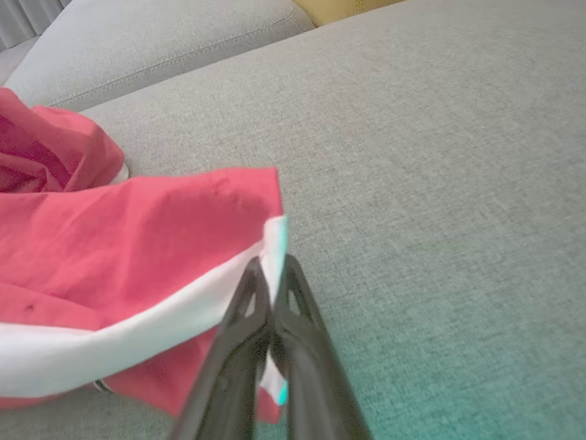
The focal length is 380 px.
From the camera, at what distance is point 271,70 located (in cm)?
30.9

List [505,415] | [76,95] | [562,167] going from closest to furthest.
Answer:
[505,415], [562,167], [76,95]

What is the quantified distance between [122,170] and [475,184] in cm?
18.0

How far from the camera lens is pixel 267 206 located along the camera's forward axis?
0.380 ft

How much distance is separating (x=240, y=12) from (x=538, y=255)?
0.593 m

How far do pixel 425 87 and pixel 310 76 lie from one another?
0.269 ft

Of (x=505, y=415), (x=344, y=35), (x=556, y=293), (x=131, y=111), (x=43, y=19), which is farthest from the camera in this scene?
(x=43, y=19)

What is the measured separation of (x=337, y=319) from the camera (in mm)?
136

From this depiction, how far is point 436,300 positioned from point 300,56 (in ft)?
0.814

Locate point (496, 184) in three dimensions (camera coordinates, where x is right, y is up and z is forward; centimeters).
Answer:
(8.6, 1.5, 16.9)

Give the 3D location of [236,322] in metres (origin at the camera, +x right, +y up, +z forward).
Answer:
(-0.012, -0.022, 0.080)

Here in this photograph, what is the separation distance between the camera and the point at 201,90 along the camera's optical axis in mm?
305

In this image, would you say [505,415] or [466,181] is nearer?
[505,415]

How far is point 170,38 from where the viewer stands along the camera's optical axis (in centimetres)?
57.4

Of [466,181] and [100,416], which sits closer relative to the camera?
[100,416]

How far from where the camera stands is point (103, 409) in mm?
125

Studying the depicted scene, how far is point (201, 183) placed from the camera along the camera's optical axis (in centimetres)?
12.2

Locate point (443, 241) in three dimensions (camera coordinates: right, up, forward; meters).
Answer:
(0.058, -0.009, 0.152)

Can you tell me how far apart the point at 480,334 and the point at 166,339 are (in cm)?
9.8

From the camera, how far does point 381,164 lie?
0.190m

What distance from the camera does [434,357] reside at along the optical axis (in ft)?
0.400

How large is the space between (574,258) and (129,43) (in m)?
0.638
